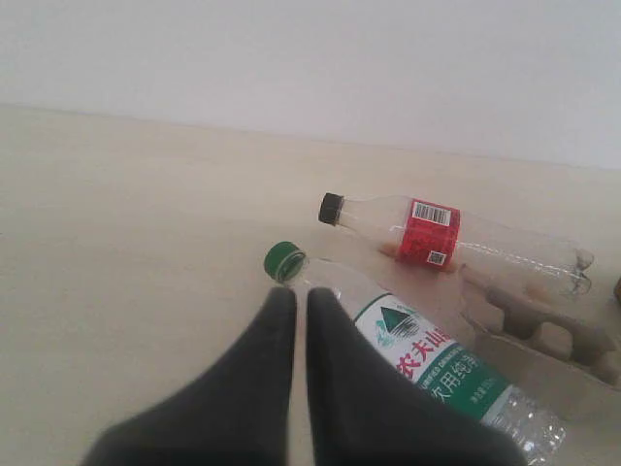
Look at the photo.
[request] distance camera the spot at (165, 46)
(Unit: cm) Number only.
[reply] 59.7
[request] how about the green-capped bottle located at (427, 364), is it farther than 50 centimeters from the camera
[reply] no
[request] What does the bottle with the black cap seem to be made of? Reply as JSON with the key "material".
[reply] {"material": "clear plastic"}
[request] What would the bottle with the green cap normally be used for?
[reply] Holding drinking water
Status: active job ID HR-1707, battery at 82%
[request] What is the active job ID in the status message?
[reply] HR-1707
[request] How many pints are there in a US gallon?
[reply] There are 8 US pints in a US gallon.
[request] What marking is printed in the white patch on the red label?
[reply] A barcode
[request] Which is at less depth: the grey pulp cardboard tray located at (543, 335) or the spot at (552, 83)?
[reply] grey pulp cardboard tray located at (543, 335)
